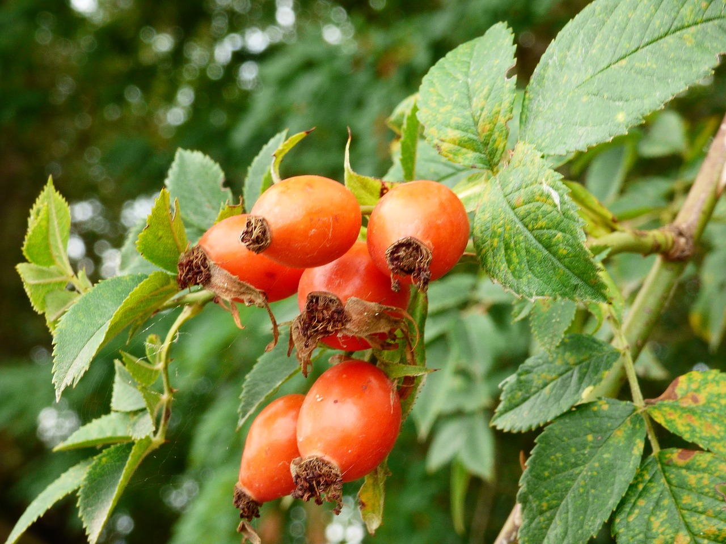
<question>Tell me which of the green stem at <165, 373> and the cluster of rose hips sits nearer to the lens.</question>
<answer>The cluster of rose hips</answer>
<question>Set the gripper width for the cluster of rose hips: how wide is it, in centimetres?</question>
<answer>Roughly 4.7 centimetres</answer>
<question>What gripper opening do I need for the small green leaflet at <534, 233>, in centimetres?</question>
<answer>Roughly 1.7 centimetres</answer>
